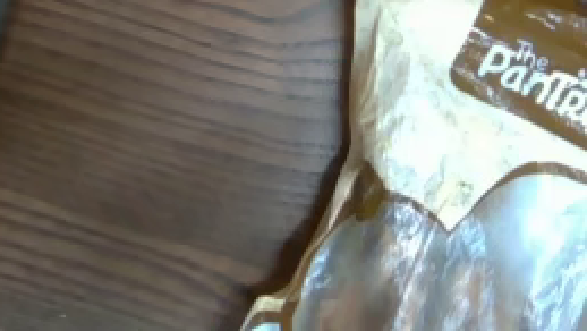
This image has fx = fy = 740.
Query: How far away from the viewer does the spot at (533,62) sit? Tell me briefly.
Result: The distance from the camera to the spot at (533,62) is 27.0 cm.
Query: Looking at this photo, what's the depth of the spot at (415,293)? Tell me briefly.
Result: From where the picture was taken, the spot at (415,293) is about 27.5 cm away.
Query: distance from the spot at (318,323) to the spot at (307,139)? Tell me briefly.
Result: The spot at (307,139) lies at a distance from the spot at (318,323) of about 7.1 cm.
Query: Need depth of the spot at (529,218) from the camera. Tell me briefly.
Result: The depth of the spot at (529,218) is 27.5 cm.
Query: need distance the spot at (529,218) to the spot at (146,189)
Tell me briefly.
Result: As the crow flies, the spot at (529,218) to the spot at (146,189) is 14.6 cm.
